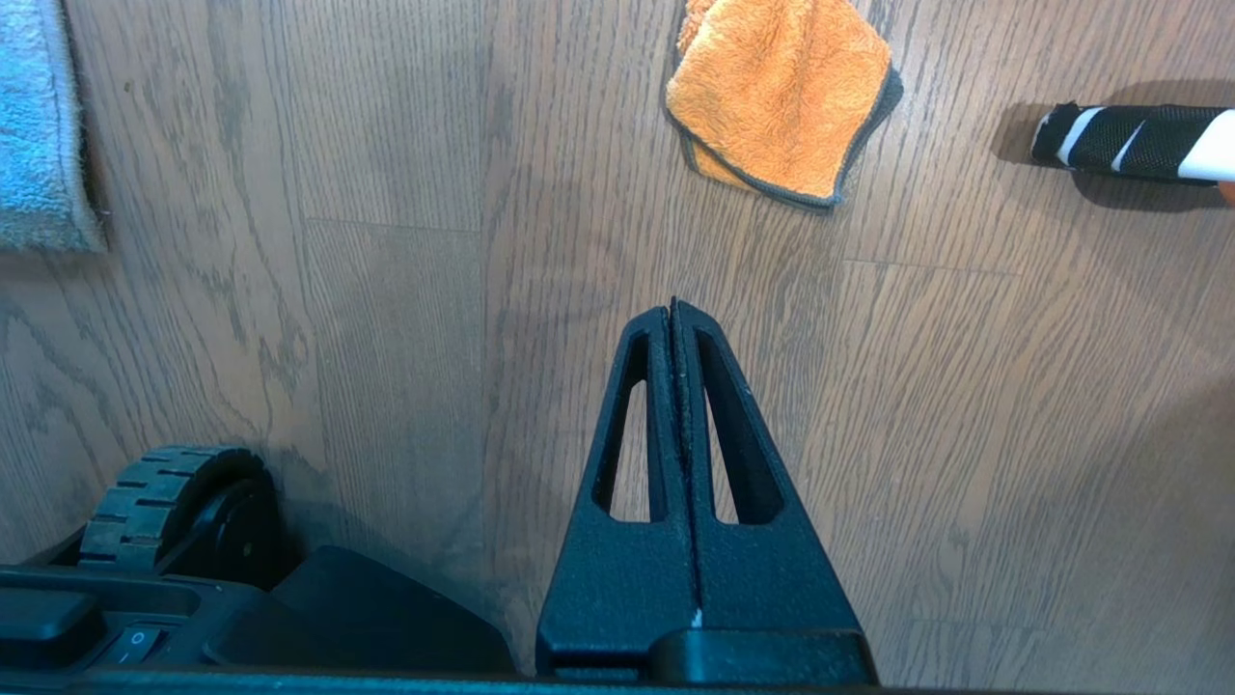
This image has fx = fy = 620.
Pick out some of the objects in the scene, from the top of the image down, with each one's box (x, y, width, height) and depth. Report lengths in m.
- orange cloth: [667, 0, 224, 206], 0.365 m
- black white striped handle: [1031, 103, 204, 79], 0.297 m

